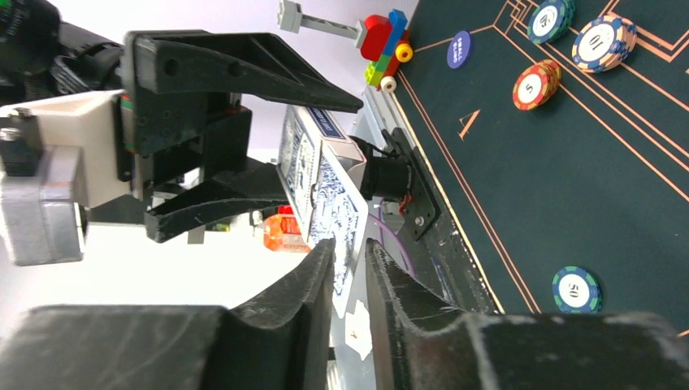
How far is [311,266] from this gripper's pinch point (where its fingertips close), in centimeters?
4.3

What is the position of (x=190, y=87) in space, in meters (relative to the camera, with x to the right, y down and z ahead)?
(-0.078, -0.054, 0.170)

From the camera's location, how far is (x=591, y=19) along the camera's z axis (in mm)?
301

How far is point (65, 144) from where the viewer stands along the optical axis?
0.509 ft

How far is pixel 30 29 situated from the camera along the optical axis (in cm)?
17.8

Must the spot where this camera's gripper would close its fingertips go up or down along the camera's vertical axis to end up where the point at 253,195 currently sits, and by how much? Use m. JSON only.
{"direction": "up", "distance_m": 0.029}

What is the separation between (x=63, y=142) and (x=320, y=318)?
0.15 m

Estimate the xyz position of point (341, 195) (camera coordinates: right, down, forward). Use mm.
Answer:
(-4, -2, 158)

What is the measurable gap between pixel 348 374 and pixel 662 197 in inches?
25.52

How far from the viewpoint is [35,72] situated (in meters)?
0.19

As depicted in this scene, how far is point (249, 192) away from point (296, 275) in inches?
5.73

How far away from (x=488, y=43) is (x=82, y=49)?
0.40m

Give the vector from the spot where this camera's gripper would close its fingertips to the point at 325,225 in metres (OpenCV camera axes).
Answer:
(-0.011, -0.013, 0.027)

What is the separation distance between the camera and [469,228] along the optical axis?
42.8 cm

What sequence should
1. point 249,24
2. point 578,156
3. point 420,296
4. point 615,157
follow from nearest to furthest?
1. point 420,296
2. point 615,157
3. point 578,156
4. point 249,24

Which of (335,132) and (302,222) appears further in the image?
(302,222)

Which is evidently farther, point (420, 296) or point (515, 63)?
point (515, 63)

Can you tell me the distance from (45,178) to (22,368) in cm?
14.0

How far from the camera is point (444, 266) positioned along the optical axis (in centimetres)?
46.7

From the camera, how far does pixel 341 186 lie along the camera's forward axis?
157 millimetres

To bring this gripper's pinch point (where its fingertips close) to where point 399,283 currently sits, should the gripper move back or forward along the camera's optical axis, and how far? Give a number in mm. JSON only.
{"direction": "back", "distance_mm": 55}

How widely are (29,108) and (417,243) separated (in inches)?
18.00

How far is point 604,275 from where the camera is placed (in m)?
0.28

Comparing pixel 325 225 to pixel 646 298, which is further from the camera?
pixel 646 298

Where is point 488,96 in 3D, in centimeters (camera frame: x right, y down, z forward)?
(16.2, -12.2, 41.3)

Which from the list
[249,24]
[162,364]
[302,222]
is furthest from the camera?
[249,24]

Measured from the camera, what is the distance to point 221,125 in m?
0.23
